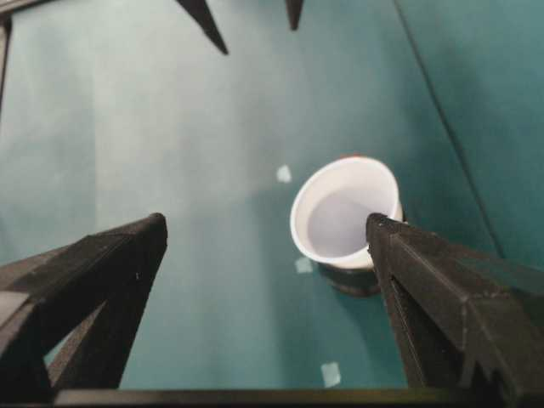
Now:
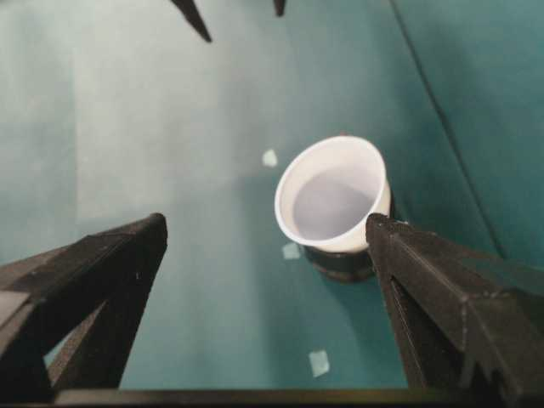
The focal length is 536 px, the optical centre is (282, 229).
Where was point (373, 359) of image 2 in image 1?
[383, 373]
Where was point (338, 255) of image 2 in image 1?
[351, 271]
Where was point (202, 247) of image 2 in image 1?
[218, 260]
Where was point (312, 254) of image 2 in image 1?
[325, 270]
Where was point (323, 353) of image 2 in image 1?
[334, 365]
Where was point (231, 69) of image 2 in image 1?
[247, 86]
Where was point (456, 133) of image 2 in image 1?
[465, 153]
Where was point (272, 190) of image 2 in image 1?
[287, 207]
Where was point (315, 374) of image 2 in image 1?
[326, 385]
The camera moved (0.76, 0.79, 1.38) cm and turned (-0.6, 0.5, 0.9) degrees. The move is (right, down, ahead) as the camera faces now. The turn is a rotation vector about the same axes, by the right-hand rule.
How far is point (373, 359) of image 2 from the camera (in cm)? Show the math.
In image 1: (383, 373)
Lens distortion: small
Without the rotation = (383, 373) rotated by (0.6, -0.5, -0.9) degrees = (380, 365)
Parallax in x = 380 − 373 = 7 px, too small to triangulate
Depth ≈ 38.8 cm
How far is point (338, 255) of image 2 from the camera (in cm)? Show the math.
In image 1: (351, 271)
Lens distortion: small
Without the rotation = (351, 271) rotated by (0.6, -0.5, -0.9) degrees = (347, 264)
Parallax in x = 347 − 338 = 9 px, too small to triangulate
Depth ≈ 37.7 cm
